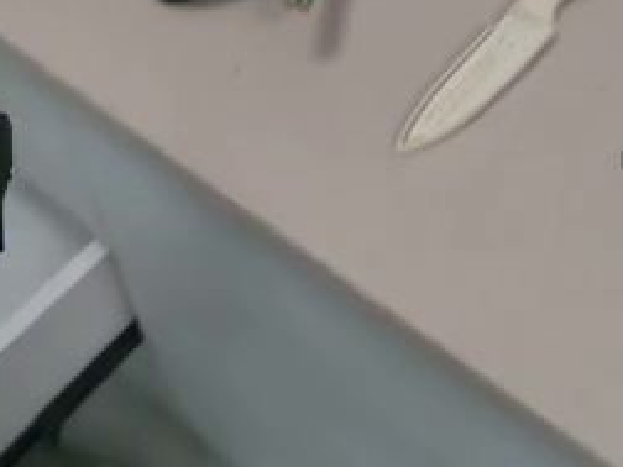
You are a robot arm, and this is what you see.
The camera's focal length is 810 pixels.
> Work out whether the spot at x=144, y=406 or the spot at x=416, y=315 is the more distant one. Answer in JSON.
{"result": "spot at x=144, y=406"}
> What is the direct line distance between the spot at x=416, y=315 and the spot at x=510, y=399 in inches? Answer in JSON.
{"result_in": 2.0}
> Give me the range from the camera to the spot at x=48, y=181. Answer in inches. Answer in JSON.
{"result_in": 23.4}
